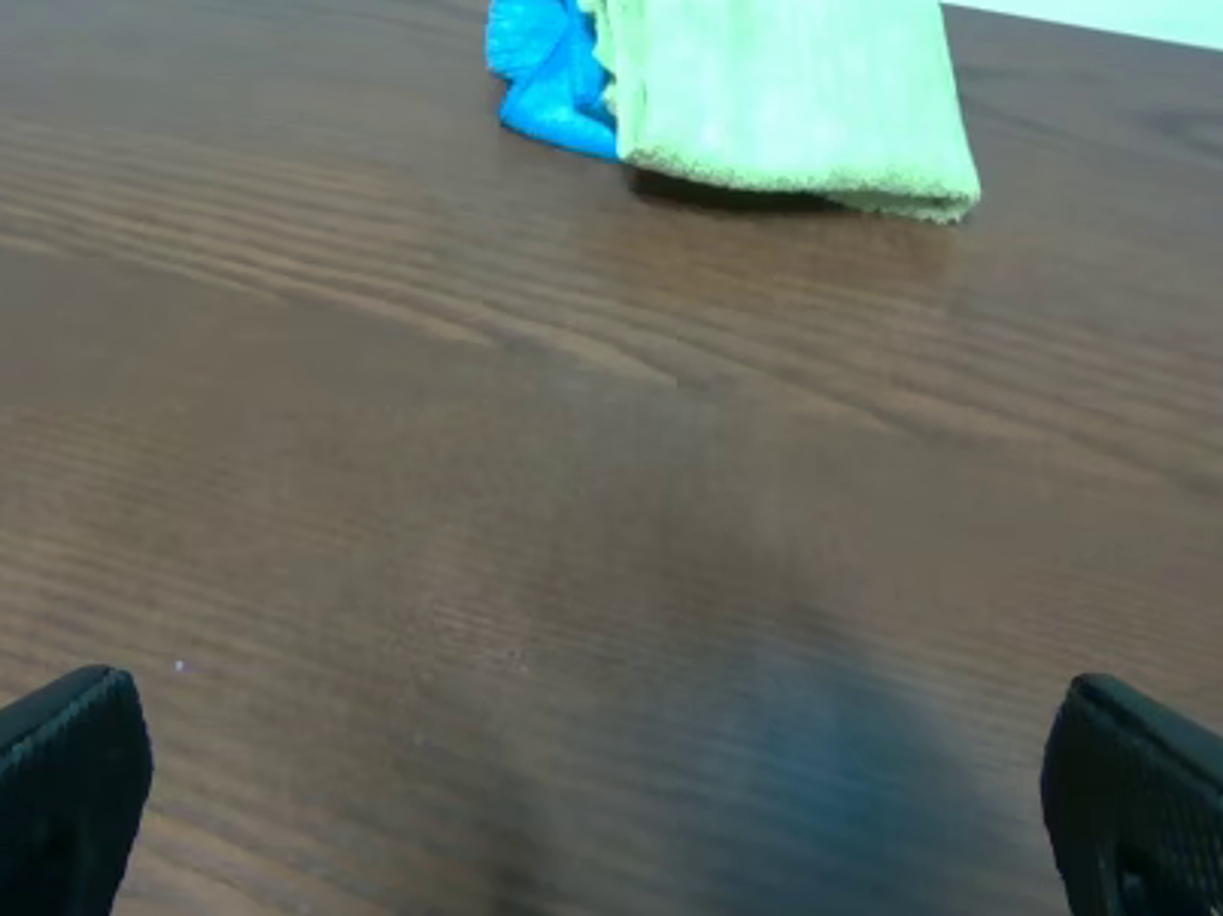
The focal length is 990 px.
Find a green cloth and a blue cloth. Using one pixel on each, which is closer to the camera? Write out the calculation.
Green cloth: pixel (772, 50), depth ≈ 38.1 cm
Blue cloth: pixel (541, 62), depth ≈ 42.5 cm
Compare the depths: 38.1 < 42.5
Answer: green cloth
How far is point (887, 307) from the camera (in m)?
0.363
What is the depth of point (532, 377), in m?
0.324
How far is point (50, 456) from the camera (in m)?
0.287
